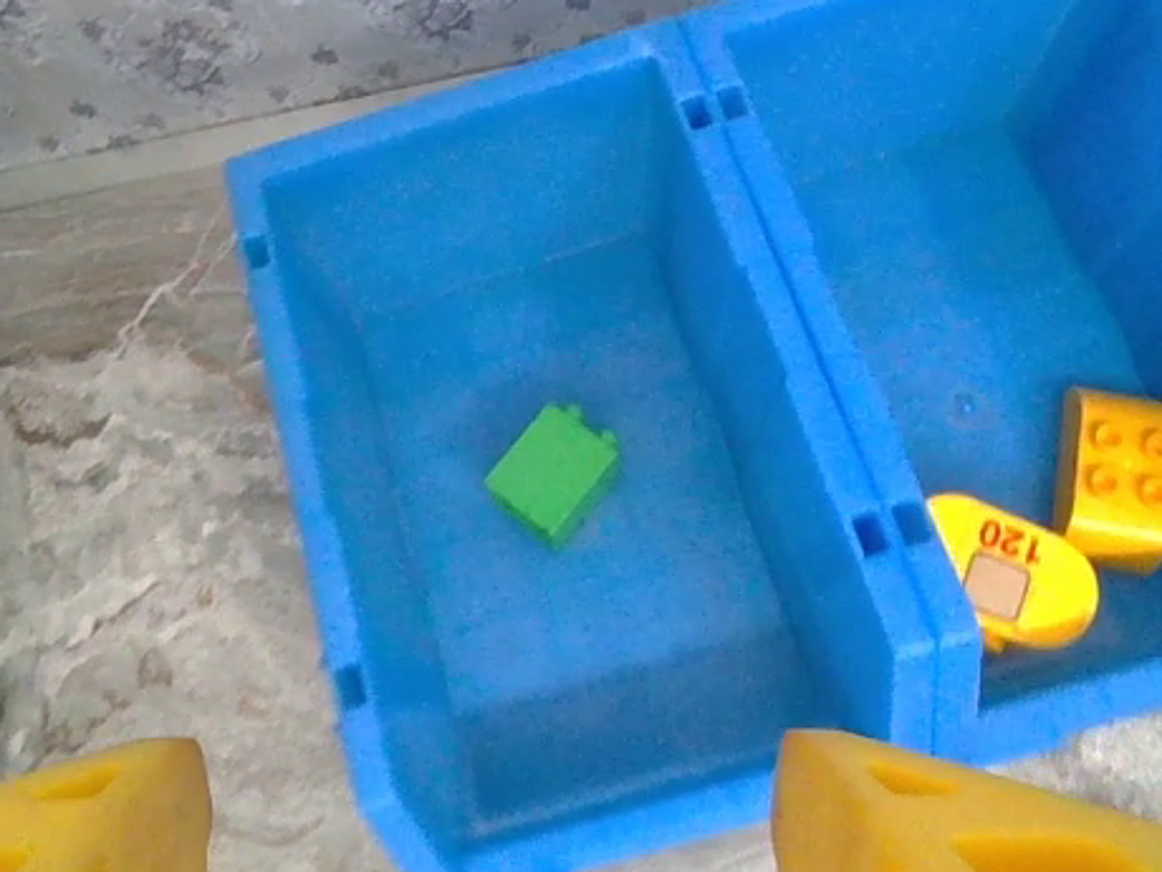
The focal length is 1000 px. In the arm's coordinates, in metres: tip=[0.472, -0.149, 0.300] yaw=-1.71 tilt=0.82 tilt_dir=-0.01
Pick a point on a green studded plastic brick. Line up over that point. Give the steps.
Green studded plastic brick: at (557, 466)
Going straight down, the gripper lands at: (590, 790)
Error right in the picture: about -0.007 m
Error up in the picture: about 0.109 m
Picture right, in the arm's axes = (cos(yaw), sin(yaw)) = (cos(-1.71), sin(-1.71)) = (-0.139, -0.990)
Picture up, in the arm's axes = (-sin(yaw), cos(yaw)) = (0.990, -0.139)
Move = error right * picture right + error up * picture up = -0.007 * (-0.139, -0.990) + 0.109 * (0.990, -0.139) = (0.109, -0.008) m
New position = tip + move = (0.472, -0.149) + (0.109, -0.008) = (0.581, -0.157) m
Length of the move = sqrt(0.109^2 + (-0.008)^2) = 0.109 m
Already lined up (within 0.02 m)? 0.109 >= 0.02, so no
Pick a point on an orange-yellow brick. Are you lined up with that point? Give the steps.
Orange-yellow brick: at (1120, 441)
Going straight down, the gripper lands at: (590, 790)
Error right in the picture: about 0.186 m
Error up in the picture: about 0.113 m
Picture right, in the arm's axes = (cos(yaw), sin(yaw)) = (cos(-1.71), sin(-1.71)) = (-0.139, -0.990)
Picture up, in the arm's axes = (-sin(yaw), cos(yaw)) = (0.990, -0.139)
Move = error right * picture right + error up * picture up = 0.186 * (-0.139, -0.990) + 0.113 * (0.990, -0.139) = (0.086, -0.200) m
New position = tip + move = (0.472, -0.149) + (0.086, -0.200) = (0.558, -0.349) m
Length of the move = sqrt(0.086^2 + (-0.200)^2) = 0.218 m
Lined up (within 0.02 m)? 0.218 >= 0.02, so no
